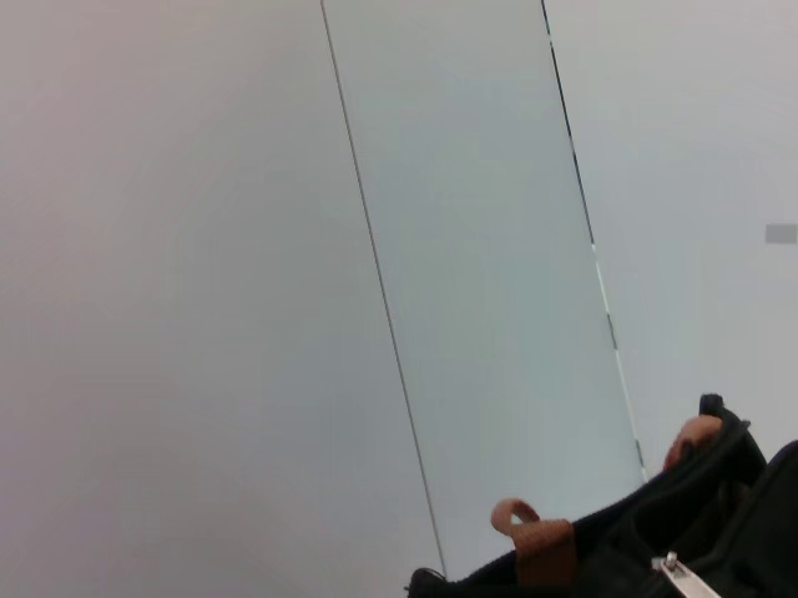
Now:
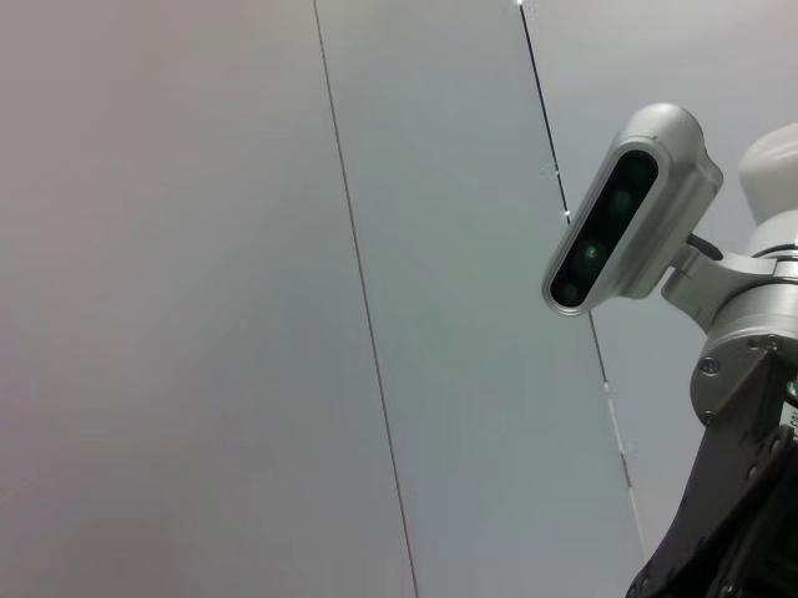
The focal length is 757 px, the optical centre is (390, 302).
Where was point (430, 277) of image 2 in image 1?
[421, 139]
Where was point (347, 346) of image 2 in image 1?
[339, 214]
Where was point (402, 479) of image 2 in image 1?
[399, 347]
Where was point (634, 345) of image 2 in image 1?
[623, 206]
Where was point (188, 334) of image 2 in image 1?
[175, 204]
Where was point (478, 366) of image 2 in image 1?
[470, 232]
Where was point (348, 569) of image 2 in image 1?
[352, 436]
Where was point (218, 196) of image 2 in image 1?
[193, 49]
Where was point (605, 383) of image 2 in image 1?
[593, 245]
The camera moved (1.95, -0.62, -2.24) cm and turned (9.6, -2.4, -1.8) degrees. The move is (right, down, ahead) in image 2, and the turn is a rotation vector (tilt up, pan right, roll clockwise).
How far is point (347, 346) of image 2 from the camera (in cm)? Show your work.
Same point in image 1: (339, 214)
Lens distortion: small
Corrected for the turn = (339, 214) rotated by (-9.6, 2.4, 1.8) degrees = (372, 340)
Disparity in x = 372 - 347 = 25 px
Pixels from centre = 372 - 390 = -18 px
Depth = (focal length · move right - pixels from centre · move ahead) / disparity = (757 · 1.95 - (-18) · (-2.24)) / 25 = (1476.15 - 40.32) / 25 = 1435.83 / 25 = 57.4 cm
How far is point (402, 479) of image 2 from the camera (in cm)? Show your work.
Same point in image 1: (399, 347)
Lens distortion: small
Corrected for the turn = (399, 347) rotated by (-9.6, 2.4, 1.8) degrees = (428, 478)
Disparity in x = 428 - 402 = 26 px
Pixels from centre = 428 - 390 = 38 px
Depth = (focal length · move right - pixels from centre · move ahead) / disparity = (757 · 1.95 - 38 · (-2.24)) / 26 = (1476.15 - (-85.12)) / 26 = 1561.27 / 26 = 60.0 cm
